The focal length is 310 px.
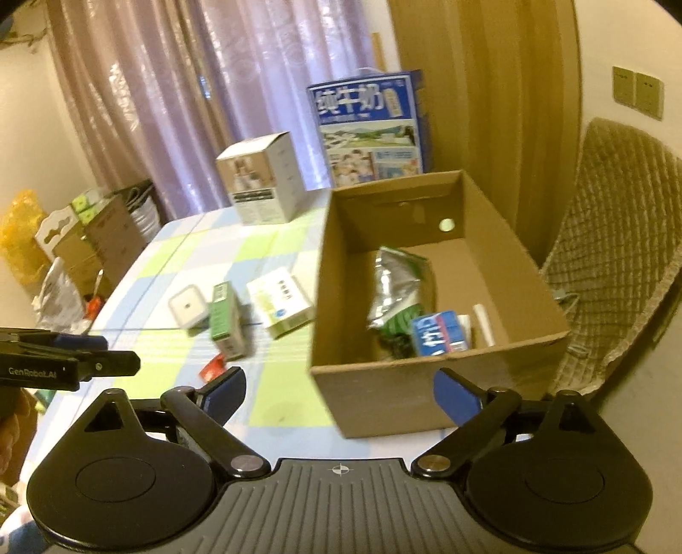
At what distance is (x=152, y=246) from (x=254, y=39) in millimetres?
1138

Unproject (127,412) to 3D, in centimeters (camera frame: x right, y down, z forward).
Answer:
(-5.5, 3.0, 6.6)

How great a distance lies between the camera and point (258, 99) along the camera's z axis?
4.422 feet

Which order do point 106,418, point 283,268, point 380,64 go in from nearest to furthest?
point 106,418
point 283,268
point 380,64

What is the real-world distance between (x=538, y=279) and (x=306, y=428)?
0.946ft

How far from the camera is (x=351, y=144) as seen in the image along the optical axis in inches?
24.52

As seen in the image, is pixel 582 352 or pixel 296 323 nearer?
pixel 296 323

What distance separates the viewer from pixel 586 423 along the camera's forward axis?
61mm

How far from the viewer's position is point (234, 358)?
440 mm

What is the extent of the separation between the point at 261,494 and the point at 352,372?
187mm

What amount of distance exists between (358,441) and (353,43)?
1.541 metres

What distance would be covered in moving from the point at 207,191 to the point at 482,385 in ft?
5.807

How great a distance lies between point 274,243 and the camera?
0.653 metres

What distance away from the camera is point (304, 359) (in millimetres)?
417

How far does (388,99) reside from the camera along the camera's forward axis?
0.518 metres

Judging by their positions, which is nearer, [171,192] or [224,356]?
[224,356]

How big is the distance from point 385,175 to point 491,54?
0.422 meters

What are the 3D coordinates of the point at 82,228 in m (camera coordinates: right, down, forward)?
(-1.095, -0.288, 1.018)

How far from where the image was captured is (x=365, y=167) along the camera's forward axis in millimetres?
648

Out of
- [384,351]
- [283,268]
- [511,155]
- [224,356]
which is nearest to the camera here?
[384,351]

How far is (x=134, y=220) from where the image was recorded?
1406 millimetres

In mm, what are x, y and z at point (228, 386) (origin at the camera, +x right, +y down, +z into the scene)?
(-40, 32, 107)

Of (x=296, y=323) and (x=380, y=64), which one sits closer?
(x=296, y=323)
